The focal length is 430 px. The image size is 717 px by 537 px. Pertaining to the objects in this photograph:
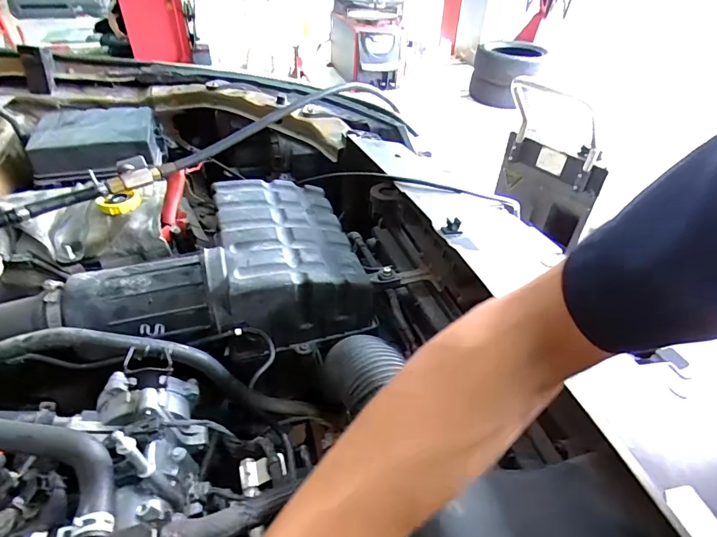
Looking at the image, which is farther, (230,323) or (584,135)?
(584,135)

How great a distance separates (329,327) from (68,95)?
2.150ft

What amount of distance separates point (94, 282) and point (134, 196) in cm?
17.6

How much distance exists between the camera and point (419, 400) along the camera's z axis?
231 mm

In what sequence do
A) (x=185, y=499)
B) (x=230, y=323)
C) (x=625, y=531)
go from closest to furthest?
1. (x=625, y=531)
2. (x=185, y=499)
3. (x=230, y=323)

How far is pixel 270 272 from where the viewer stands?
512 mm

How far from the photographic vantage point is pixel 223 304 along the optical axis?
493 mm

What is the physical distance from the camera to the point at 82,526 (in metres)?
0.321

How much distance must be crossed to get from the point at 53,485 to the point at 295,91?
0.755m

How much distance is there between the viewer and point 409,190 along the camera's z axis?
0.611m

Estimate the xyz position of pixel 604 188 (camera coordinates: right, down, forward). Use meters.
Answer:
(0.678, -0.222, 1.182)

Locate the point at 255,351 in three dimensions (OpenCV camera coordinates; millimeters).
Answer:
(-129, 104, 538)

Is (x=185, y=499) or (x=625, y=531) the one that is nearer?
(x=625, y=531)

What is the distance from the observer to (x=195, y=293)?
1.600ft

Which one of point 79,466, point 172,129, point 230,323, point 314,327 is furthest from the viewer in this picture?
point 172,129

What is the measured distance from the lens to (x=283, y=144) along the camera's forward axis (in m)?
0.805

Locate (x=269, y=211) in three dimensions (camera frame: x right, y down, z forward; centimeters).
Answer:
(-12.9, -8.2, 61.5)

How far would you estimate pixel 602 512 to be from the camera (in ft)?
1.026

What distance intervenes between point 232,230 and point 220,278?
0.097 meters

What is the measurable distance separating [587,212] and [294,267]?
1.024 metres

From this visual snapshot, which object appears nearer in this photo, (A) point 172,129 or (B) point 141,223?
(B) point 141,223

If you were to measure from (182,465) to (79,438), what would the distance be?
0.113 metres

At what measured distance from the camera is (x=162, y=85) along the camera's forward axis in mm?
834
